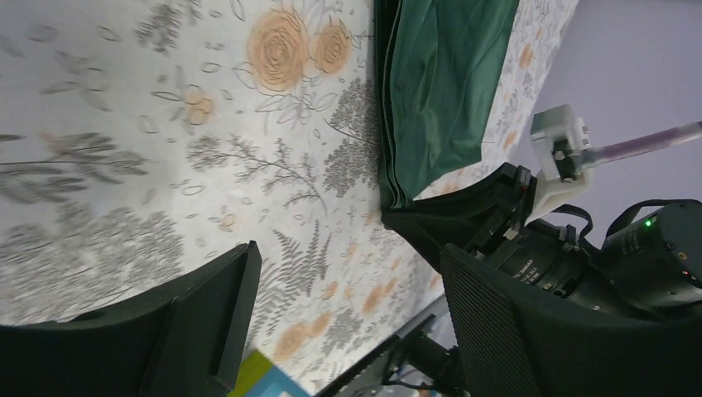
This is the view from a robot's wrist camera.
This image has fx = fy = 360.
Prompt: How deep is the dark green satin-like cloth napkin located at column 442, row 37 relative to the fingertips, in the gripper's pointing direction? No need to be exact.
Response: 22 centimeters along the approach axis.

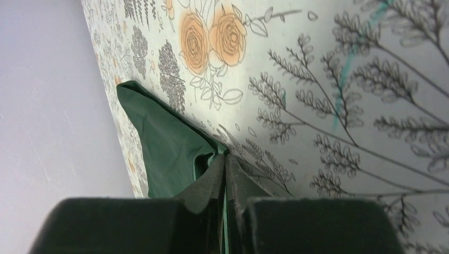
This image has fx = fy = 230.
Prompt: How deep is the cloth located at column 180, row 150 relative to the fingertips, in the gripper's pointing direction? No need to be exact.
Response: 3 centimeters along the approach axis.

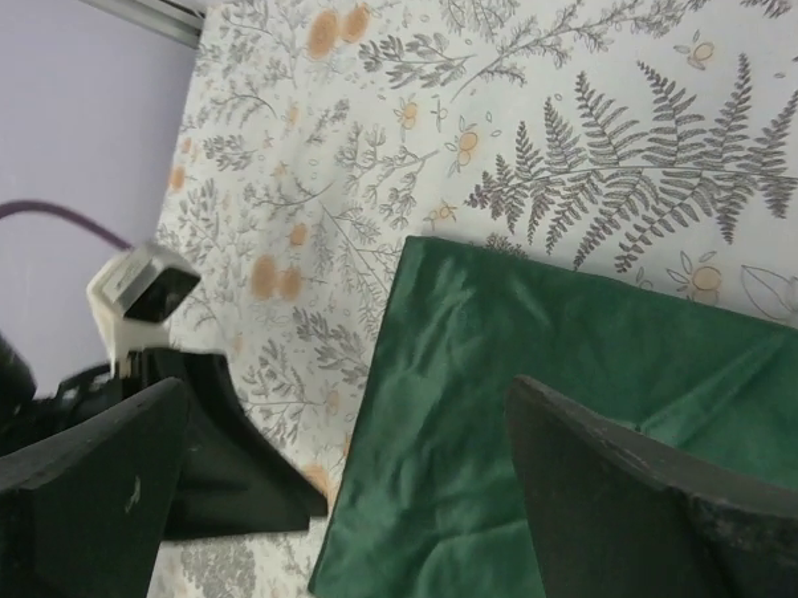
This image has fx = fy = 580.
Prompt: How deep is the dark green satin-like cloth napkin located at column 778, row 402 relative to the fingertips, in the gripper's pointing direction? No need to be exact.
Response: 3 centimeters along the approach axis.

